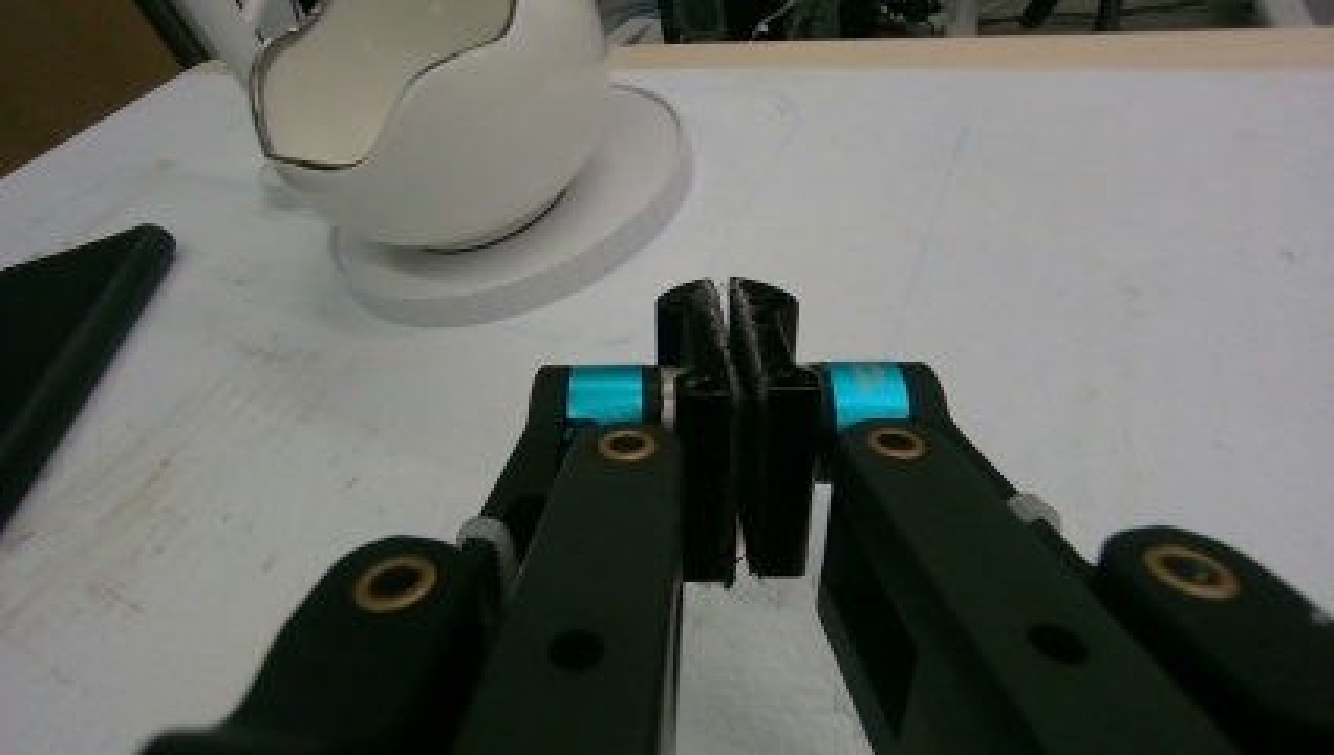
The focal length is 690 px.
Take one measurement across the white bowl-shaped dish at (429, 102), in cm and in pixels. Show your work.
Actual span ~ 12.9 cm
Edges: (256, 124), (599, 124)
Span in the image = 599 - 256 = 343 px
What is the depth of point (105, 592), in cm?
21.3
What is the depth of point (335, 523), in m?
0.211
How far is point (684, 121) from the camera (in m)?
0.336
